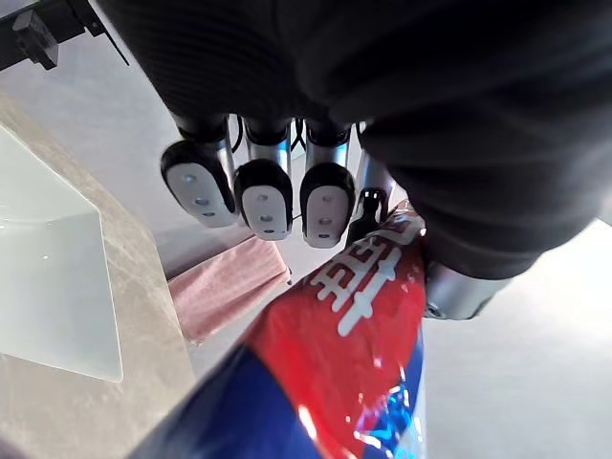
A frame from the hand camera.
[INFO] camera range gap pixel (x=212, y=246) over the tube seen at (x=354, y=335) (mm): 704
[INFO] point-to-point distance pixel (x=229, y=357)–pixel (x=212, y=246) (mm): 752
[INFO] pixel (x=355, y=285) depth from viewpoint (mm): 78
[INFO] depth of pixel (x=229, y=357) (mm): 63
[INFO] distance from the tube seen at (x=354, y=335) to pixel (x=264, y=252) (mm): 768
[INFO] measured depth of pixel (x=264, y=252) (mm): 821
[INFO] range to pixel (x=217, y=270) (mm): 786
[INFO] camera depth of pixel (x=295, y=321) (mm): 67
